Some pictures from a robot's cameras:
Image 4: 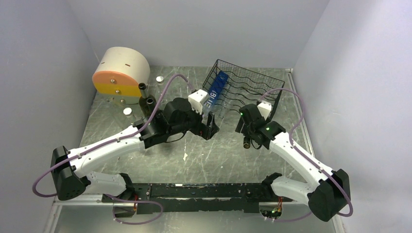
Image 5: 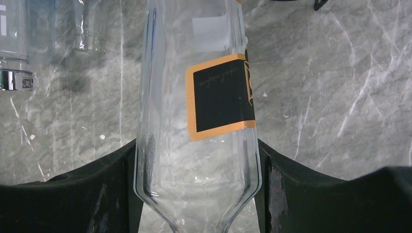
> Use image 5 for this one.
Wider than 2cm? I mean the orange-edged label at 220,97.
yes
